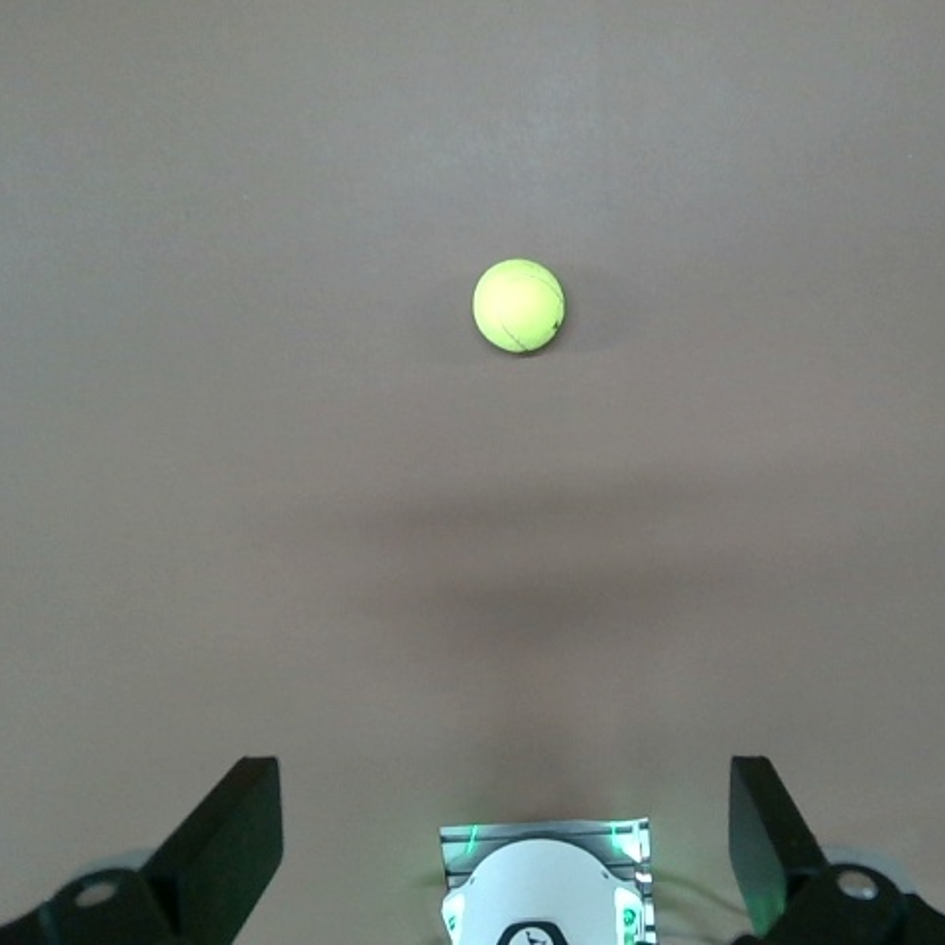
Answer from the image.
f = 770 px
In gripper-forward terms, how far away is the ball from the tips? 15.1 inches.
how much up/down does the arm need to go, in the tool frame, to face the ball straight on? Up 6.0 inches.
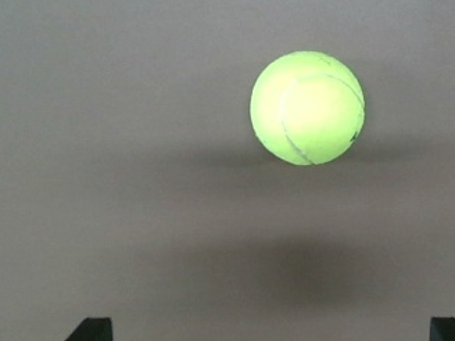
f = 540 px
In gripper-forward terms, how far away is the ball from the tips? 5.4 inches.
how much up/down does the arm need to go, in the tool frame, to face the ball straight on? Up 2.5 inches.
